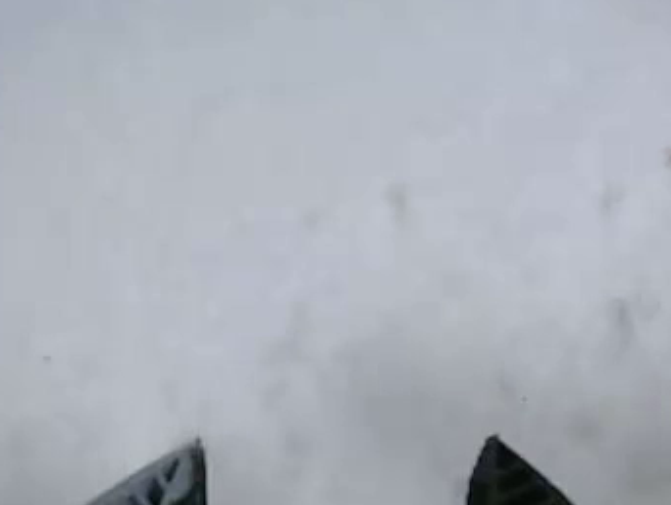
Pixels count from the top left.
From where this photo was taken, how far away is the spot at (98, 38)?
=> From the lens, the spot at (98, 38) is about 24.7cm away.
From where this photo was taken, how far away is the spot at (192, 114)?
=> From the lens, the spot at (192, 114) is about 23.2cm away.
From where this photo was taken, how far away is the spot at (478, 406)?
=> From the lens, the spot at (478, 406) is about 19.0cm away.
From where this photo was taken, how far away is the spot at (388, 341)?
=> From the lens, the spot at (388, 341) is about 19.7cm away.
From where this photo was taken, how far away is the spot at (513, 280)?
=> From the lens, the spot at (513, 280) is about 20.4cm away.
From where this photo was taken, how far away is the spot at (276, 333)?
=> From the lens, the spot at (276, 333) is about 19.9cm away.
